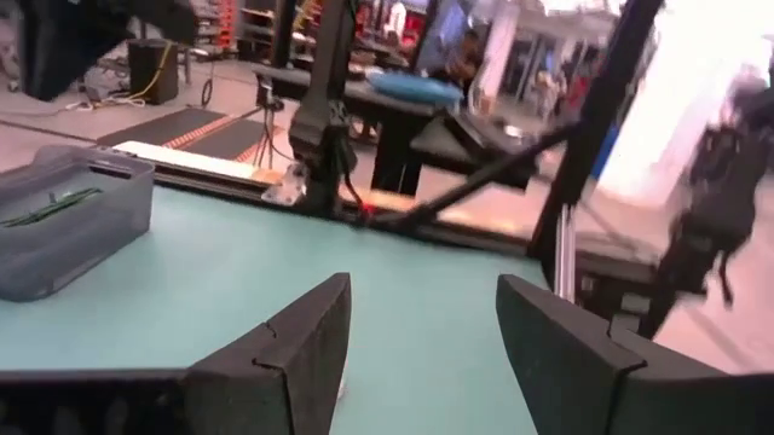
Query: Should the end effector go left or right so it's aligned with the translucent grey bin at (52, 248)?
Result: Left
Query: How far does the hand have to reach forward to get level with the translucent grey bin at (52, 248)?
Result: Approx. 25.7 cm
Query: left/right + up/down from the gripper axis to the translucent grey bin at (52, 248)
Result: Left 34.9 cm, down 10.1 cm
